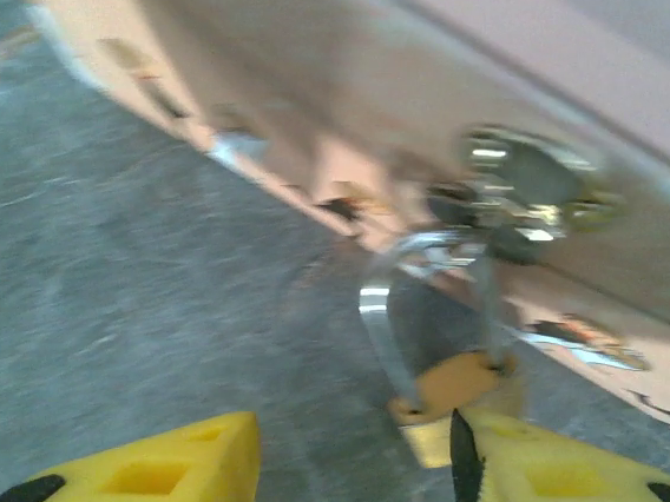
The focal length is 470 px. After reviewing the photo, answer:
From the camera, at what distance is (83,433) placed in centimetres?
11.4

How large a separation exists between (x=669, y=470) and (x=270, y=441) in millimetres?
114

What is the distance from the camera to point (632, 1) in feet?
0.18

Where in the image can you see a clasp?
(526, 190)

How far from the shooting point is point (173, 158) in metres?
0.13

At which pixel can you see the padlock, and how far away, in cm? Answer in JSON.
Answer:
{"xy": [441, 388], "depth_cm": 10.4}

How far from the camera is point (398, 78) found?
61mm

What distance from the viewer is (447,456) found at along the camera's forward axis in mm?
107

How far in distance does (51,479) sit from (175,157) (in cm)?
9.0

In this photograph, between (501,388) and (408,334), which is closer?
(501,388)

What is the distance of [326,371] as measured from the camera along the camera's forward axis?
0.12m

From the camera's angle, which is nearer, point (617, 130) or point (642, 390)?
point (617, 130)

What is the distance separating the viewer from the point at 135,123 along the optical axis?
0.443 ft

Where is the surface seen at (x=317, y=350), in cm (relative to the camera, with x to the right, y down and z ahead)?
(-0.5, 2.7, 12.6)

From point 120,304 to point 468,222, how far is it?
9.2cm

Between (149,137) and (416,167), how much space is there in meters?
0.09

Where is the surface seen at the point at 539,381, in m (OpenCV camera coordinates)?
(0.059, 0.037, 0.131)

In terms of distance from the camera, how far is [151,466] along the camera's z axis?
2.87 inches

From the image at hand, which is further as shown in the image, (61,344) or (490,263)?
(61,344)
